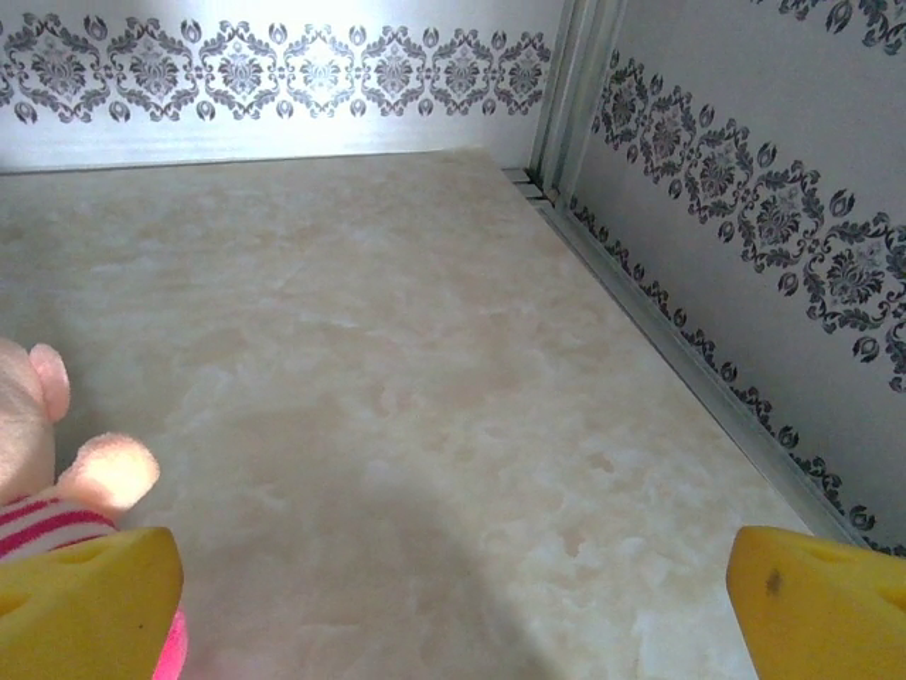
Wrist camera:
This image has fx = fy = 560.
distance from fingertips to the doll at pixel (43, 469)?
About 0.170 m straight-line.

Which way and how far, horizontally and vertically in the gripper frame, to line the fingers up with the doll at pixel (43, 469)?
Shift 0.141 m left and 0.048 m down.

